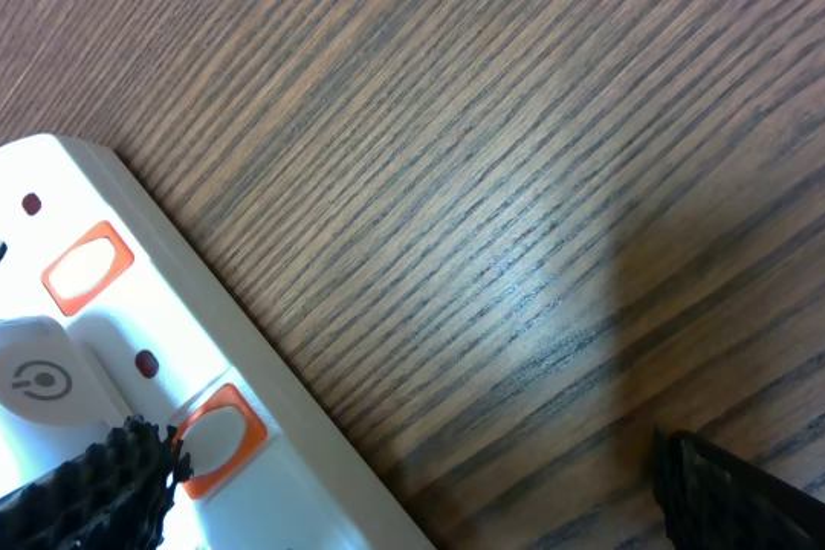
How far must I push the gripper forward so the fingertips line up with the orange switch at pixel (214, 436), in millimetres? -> Estimated 13 mm.
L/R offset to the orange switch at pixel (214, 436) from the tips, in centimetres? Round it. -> Close to 5 cm left.
